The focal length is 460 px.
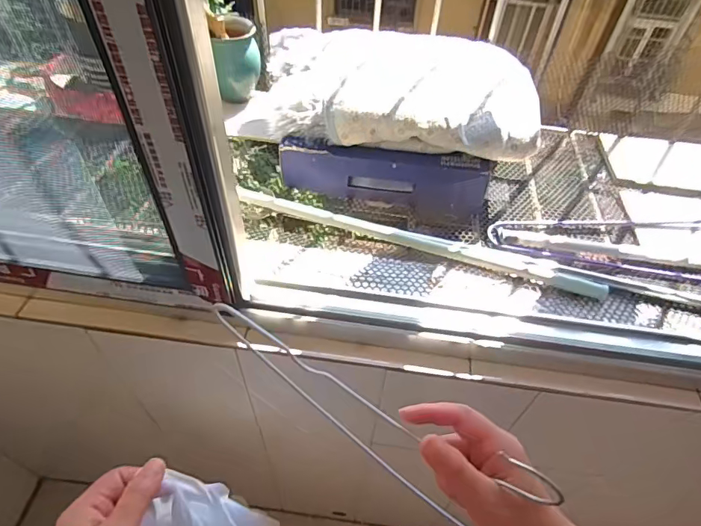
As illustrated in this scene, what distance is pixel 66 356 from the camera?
108.7 centimetres

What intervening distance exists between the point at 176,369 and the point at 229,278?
771 millimetres

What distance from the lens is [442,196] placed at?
0.801m

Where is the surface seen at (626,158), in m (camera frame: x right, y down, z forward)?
(0.562, -0.212, 0.929)

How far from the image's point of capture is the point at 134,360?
3.830 feet

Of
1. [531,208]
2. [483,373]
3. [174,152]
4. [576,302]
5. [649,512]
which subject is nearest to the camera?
[174,152]

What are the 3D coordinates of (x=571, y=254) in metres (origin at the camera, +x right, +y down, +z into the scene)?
(0.364, -0.013, 0.745)

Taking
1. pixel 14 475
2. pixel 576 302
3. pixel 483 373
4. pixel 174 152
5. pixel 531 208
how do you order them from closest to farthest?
pixel 174 152
pixel 483 373
pixel 576 302
pixel 531 208
pixel 14 475

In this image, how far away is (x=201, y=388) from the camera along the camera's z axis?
3.983 feet

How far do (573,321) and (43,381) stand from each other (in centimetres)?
113.2

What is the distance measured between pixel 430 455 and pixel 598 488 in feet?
6.147

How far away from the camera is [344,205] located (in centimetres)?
82.6

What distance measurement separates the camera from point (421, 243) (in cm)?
72.0

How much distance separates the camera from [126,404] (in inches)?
45.87

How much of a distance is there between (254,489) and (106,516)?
100.1cm

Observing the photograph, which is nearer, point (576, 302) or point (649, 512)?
point (576, 302)

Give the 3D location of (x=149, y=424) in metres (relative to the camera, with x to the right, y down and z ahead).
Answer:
(-0.519, 0.420, 1.187)

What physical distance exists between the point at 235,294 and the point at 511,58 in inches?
24.68

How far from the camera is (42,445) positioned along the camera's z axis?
110.6 cm

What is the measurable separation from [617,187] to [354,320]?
0.623m

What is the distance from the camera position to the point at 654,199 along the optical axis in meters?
0.856

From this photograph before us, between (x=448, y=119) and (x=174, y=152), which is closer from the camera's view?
(x=174, y=152)

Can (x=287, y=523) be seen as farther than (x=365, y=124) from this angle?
Yes
